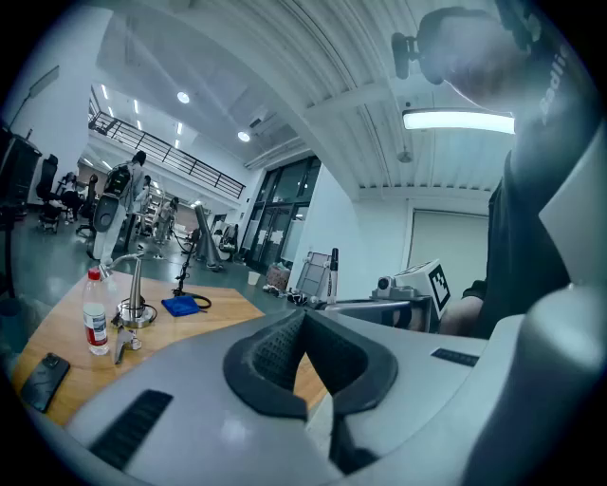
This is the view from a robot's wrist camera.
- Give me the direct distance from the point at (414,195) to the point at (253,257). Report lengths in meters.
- I get 4.915 meters.
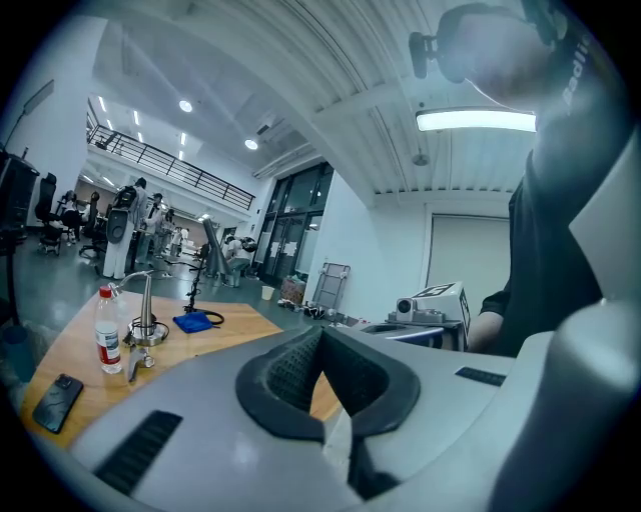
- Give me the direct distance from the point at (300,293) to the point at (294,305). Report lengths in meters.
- I get 0.459 meters.
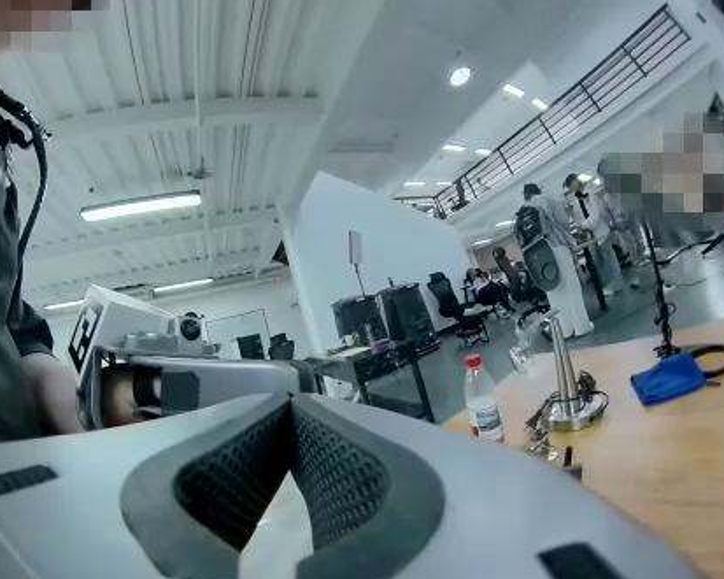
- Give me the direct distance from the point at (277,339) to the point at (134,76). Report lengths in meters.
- I get 3.592 meters.
